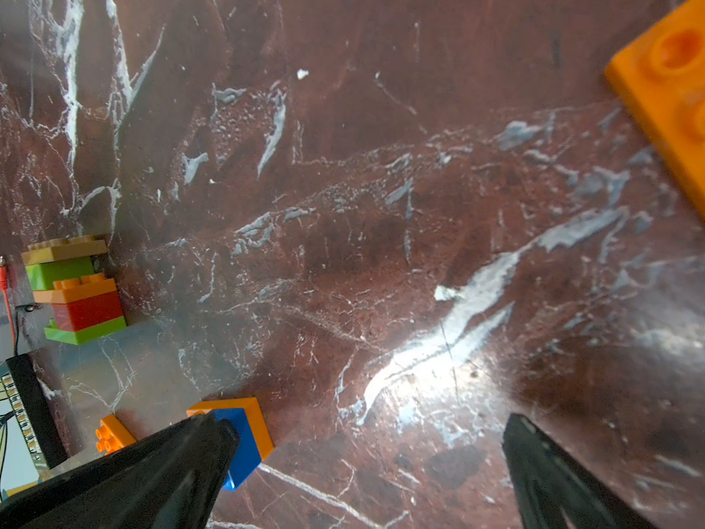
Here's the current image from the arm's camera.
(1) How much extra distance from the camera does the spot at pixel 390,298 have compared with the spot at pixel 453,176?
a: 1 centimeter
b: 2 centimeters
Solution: b: 2 centimeters
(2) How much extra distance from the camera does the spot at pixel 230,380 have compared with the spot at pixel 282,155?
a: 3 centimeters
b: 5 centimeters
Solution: b: 5 centimeters
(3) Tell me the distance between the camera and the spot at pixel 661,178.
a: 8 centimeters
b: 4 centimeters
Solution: a: 8 centimeters
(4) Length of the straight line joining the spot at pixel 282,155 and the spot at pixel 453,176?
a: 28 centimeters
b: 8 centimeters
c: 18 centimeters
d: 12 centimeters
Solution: b: 8 centimeters
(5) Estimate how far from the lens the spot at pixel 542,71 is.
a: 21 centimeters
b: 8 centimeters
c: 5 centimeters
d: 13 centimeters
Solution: b: 8 centimeters
